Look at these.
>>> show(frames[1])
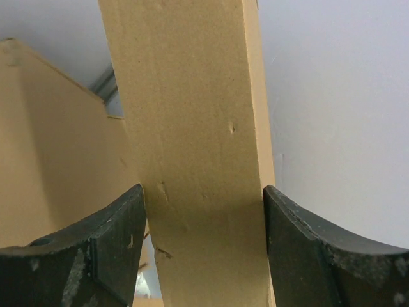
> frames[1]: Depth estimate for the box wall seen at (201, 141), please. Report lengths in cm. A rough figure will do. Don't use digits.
Twelve centimetres
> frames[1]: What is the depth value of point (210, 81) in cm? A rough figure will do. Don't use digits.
Eleven centimetres
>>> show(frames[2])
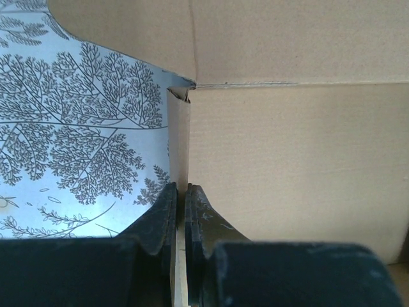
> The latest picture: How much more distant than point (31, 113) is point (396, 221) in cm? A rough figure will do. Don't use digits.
Ten centimetres
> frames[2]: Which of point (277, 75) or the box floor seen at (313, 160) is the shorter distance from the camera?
Point (277, 75)
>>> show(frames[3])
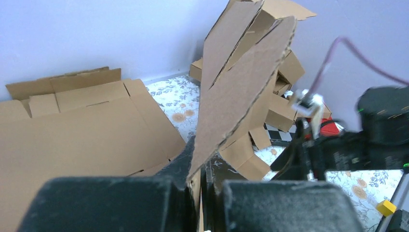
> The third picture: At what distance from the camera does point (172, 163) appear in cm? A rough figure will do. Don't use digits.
Ten centimetres
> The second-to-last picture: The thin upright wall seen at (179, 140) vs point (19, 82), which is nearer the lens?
The thin upright wall seen at (179, 140)
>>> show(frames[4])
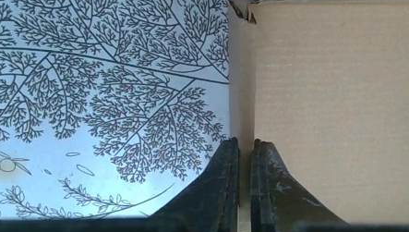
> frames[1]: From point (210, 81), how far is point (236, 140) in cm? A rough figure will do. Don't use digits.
Three centimetres
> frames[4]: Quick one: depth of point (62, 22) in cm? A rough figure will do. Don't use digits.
Seventeen centimetres
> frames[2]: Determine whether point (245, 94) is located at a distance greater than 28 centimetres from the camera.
No
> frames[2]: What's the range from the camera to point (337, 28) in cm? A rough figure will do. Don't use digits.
Fourteen centimetres
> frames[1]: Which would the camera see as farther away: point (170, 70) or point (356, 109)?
Point (356, 109)
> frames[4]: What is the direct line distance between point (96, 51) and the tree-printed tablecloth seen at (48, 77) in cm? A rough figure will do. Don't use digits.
Two centimetres
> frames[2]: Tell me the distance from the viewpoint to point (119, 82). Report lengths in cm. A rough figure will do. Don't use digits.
Eighteen centimetres
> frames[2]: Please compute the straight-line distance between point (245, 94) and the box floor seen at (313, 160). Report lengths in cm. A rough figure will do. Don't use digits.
Eight centimetres
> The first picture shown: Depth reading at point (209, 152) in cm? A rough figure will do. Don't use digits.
Twelve centimetres
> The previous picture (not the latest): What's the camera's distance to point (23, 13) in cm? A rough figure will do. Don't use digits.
Forty-two centimetres
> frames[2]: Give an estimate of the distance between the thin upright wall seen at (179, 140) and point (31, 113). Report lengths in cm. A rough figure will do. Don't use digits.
Ten centimetres
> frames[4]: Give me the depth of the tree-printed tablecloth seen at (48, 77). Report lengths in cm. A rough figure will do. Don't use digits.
Eighteen centimetres
